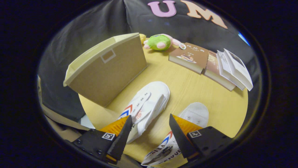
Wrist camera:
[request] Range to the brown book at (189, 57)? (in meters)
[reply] 0.283 m
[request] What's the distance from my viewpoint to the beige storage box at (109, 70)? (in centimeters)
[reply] 19.1 cm
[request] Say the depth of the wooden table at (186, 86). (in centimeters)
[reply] 24.3 cm
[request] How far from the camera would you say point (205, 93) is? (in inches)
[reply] 8.4 in
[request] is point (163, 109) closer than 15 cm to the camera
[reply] no
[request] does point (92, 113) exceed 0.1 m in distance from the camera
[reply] yes
